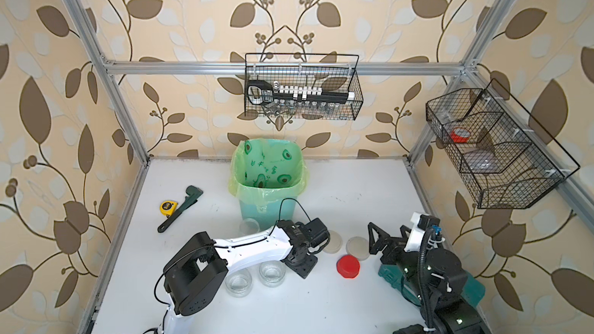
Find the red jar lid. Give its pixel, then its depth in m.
(348, 266), 0.900 m
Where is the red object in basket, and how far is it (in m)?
(456, 138), 0.822 m
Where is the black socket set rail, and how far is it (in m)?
(263, 91), 0.840 m
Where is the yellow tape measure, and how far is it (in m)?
(167, 207), 1.036 m
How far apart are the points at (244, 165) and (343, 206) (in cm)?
42.1
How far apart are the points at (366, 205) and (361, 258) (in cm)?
24.3
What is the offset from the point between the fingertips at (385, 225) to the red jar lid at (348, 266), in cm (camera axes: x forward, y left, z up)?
17.6, 4.2, -15.5
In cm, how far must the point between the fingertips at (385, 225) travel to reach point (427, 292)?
20.1
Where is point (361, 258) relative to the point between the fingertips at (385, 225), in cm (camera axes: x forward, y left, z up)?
19.2, -0.7, -13.5
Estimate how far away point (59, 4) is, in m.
0.77
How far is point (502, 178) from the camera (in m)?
0.75
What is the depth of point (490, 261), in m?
0.85
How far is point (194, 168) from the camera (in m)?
1.22
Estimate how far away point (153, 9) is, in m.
0.82
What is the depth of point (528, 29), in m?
0.72
